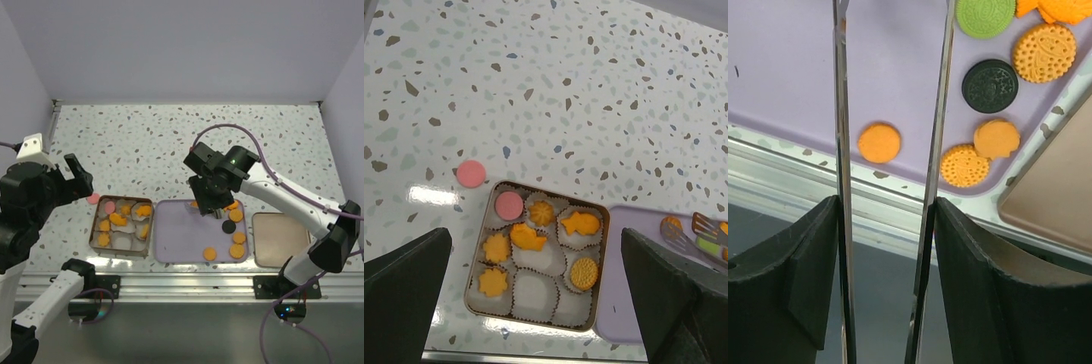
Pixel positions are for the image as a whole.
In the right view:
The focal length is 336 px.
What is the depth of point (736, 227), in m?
0.409
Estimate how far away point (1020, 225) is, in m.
0.380
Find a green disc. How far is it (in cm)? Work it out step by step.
Position in the image: (986, 5)
Endpoints: (956, 6), (1015, 6)
Apparent size = 1015 − 956 = 59 px
Physical size ≈ 4.4 cm
Distance from the camera = focal length × physical size / apparent size = 336 × 4.4 / 59 = 25.1 cm
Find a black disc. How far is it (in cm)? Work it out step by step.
Position in the image: (990, 85)
Endpoints: (962, 86), (1017, 86)
Apparent size = 1017 − 962 = 55 px
Physical size ≈ 4.6 cm
Distance from the camera = focal length × physical size / apparent size = 336 × 4.6 / 55 = 28.1 cm
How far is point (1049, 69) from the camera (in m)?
0.270
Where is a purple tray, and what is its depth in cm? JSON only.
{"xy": [772, 49], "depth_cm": 28.4}
